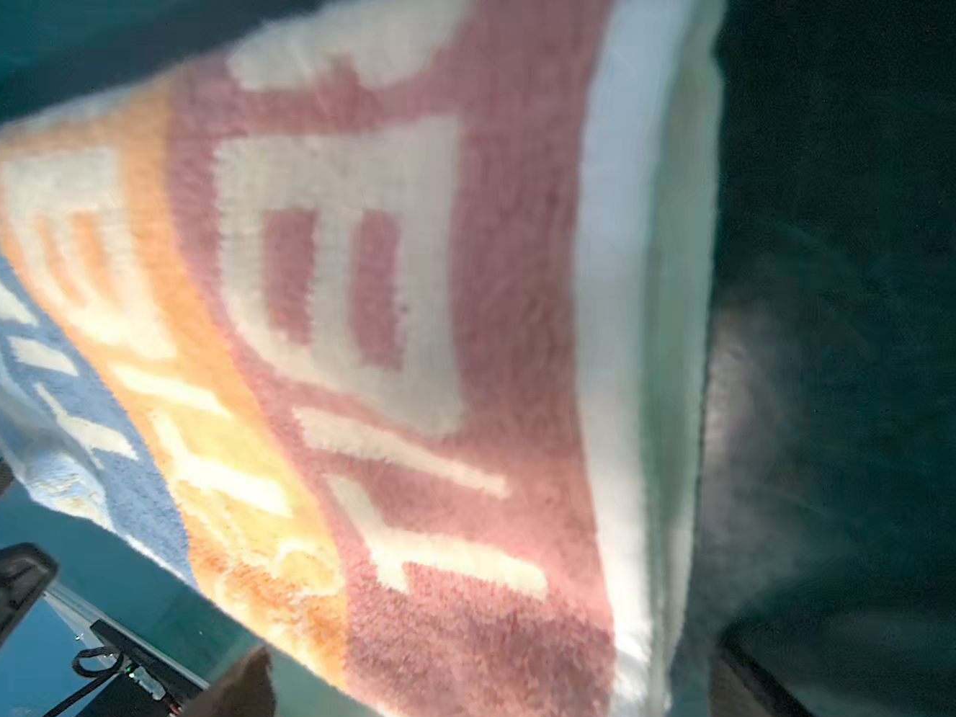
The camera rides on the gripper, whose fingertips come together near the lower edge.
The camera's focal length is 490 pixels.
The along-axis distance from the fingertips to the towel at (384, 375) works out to 0.007 m.
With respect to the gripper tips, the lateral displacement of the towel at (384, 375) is 0.013 m left.
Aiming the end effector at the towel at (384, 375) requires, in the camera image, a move up.
